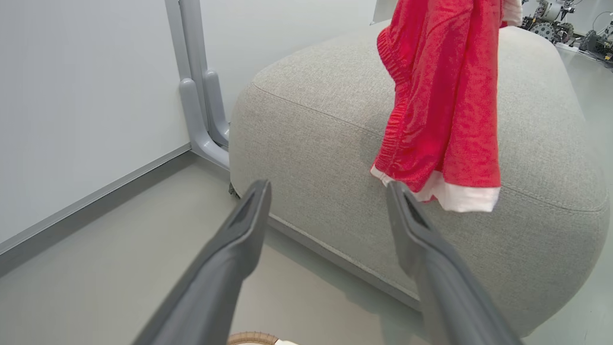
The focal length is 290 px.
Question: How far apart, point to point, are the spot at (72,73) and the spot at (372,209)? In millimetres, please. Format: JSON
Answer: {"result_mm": 549}

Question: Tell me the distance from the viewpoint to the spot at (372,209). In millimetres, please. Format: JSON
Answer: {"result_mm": 396}

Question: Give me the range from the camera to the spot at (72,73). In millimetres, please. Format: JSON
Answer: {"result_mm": 506}

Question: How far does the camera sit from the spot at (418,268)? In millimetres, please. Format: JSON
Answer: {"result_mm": 87}

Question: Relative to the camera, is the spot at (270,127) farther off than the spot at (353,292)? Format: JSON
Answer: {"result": false}

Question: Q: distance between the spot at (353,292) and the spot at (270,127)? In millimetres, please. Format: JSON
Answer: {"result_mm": 352}

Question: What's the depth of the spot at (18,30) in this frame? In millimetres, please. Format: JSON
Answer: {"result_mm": 428}

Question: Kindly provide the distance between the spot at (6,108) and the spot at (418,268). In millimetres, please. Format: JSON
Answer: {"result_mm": 628}

